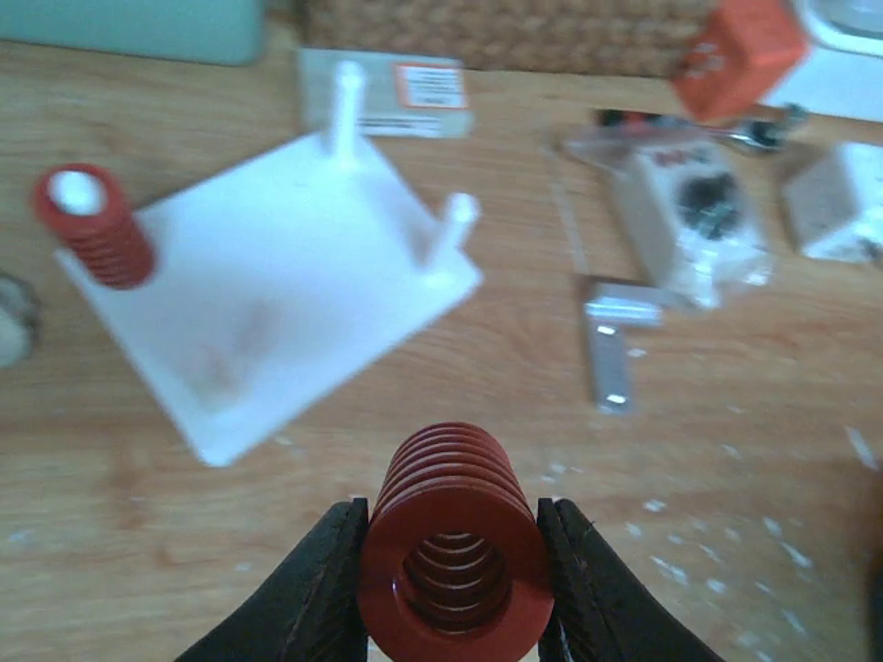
(1) Guess the length of the smaller red spring near [94, 229]. Use a full sentence.
Solution: Tip to tip, the smaller red spring near [94, 229] measures about 5.8 centimeters.
(2) I need the width of the smaller red spring near [94, 229]. Use a full sentence.
Solution: From the image, the width of the smaller red spring near [94, 229] is estimated at 2.8 centimeters.
(3) What distance separates the white base plate near [276, 290] from the smaller red spring near [94, 229]? Use a full sentence.
Solution: The straight-line distance between the white base plate near [276, 290] and the smaller red spring near [94, 229] is 7.9 centimeters.
